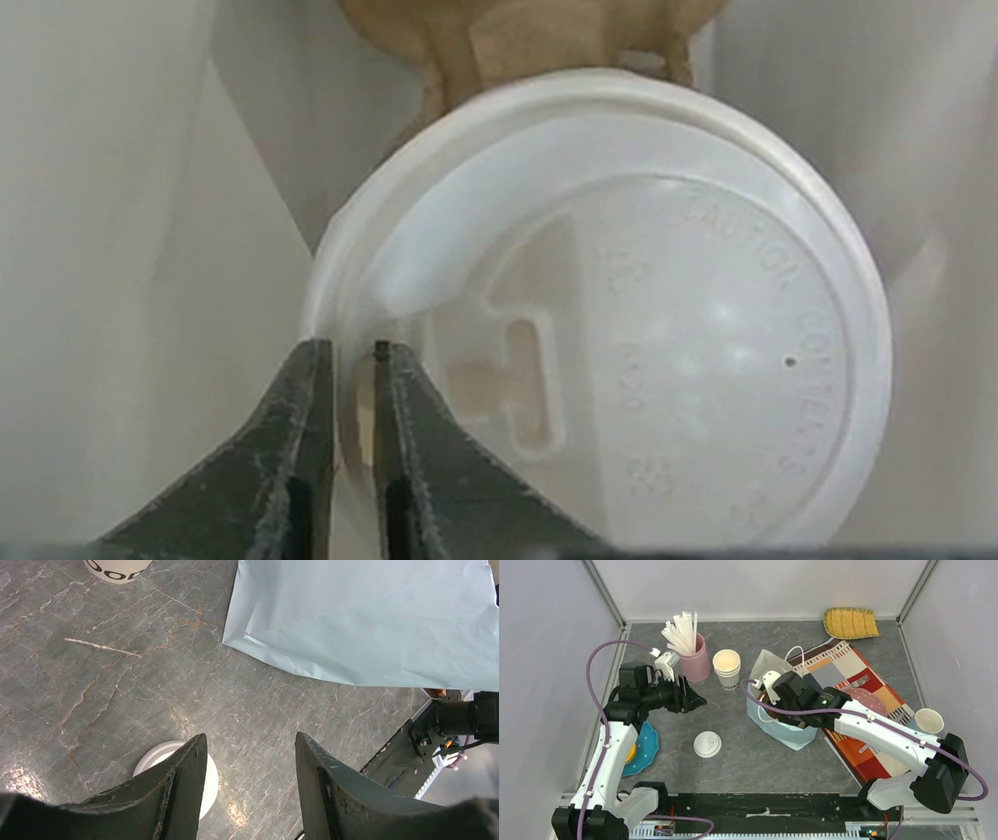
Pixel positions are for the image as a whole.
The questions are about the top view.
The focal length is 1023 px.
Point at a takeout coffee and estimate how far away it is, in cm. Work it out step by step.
Position in the image: (634, 316)
Edge pixels: (389, 159), (879, 447)
Apparent size = sqrt((879 - 389)^2 + (447 - 159)^2) = 568 px
Physical size ≈ 8.6 cm
Depth = focal length * physical size / apparent size = 1023 * 8.6 / 568 = 15.5 cm
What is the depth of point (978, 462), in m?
0.243
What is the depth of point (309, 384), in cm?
12.5
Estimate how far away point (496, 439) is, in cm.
14.8
